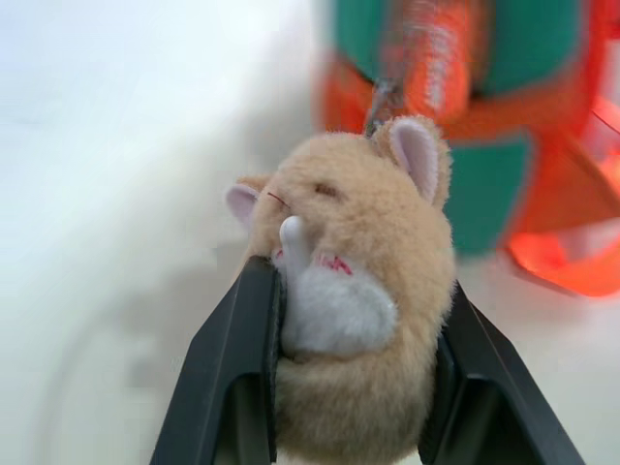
**Find the depth of the spot at (323, 363). I need it in millimeters. Reply in plain English.**
Its depth is about 66 millimetres.

**depth from camera for the plush toy @ (354, 292)
I need it in millimeters. Reply in plain English.**
It's about 66 millimetres away.

**In the actual world, the plush toy @ (354, 292) is how far from the spot at (505, 242)? I need it in millimeters. Reply in plain English.**
Just about 122 millimetres.

**Now find how far the spot at (323, 363) is from the spot at (271, 322). I need it in millimeters. Reply in plain English.**
The distance is about 12 millimetres.

**What's the depth to the spot at (505, 242)? I need it in millimeters. Reply in plain English.**
The camera is 161 millimetres from the spot at (505, 242).

